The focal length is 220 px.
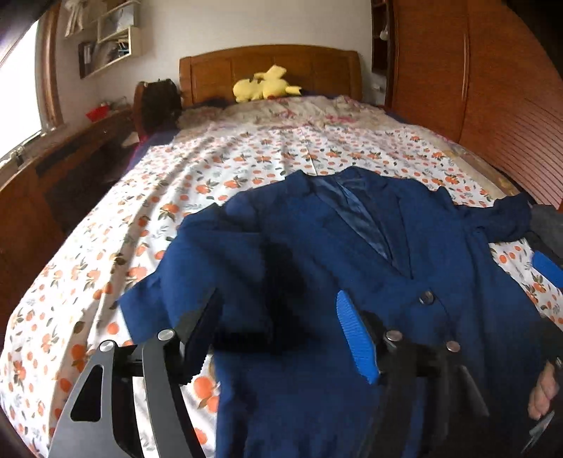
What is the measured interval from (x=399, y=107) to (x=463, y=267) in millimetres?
1484

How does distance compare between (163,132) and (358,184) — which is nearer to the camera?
(358,184)

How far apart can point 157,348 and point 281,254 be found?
24.2cm

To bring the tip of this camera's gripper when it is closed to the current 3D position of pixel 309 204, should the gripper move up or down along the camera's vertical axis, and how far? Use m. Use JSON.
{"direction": "up", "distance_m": 0.096}

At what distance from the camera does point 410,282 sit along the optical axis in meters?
0.240

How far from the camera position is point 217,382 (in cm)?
18.0

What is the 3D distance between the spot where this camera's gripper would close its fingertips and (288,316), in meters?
0.113

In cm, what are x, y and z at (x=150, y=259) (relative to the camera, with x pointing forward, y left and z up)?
(30.3, 20.8, -3.6)

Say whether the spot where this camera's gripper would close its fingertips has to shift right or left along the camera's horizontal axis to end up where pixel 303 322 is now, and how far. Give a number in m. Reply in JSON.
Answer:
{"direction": "right", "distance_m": 0.026}

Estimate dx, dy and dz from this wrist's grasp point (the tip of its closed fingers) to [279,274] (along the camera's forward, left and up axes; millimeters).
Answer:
(145, 1, -12)

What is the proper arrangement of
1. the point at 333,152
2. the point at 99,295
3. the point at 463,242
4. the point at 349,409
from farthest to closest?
the point at 333,152
the point at 463,242
the point at 99,295
the point at 349,409

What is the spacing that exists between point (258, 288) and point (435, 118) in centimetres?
135.7

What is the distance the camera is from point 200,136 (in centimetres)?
88.5

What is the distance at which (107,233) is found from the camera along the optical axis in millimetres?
369

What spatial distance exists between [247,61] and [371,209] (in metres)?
1.630

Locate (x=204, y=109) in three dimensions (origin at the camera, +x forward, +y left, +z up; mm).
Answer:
(1231, 518, 874)

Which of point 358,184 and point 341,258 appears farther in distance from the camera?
point 358,184

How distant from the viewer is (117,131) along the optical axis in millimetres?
1097

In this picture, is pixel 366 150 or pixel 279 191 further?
pixel 366 150

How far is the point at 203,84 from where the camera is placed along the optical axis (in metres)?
1.304

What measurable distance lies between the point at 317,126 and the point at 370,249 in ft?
2.505

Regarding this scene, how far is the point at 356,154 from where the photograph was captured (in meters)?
0.622

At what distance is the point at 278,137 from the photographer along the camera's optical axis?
762 millimetres

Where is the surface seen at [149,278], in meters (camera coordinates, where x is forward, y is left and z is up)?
(0.256, 0.180, -0.056)

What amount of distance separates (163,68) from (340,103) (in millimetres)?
1481

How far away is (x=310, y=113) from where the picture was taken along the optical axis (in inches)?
45.62

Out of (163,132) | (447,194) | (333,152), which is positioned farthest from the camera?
(163,132)
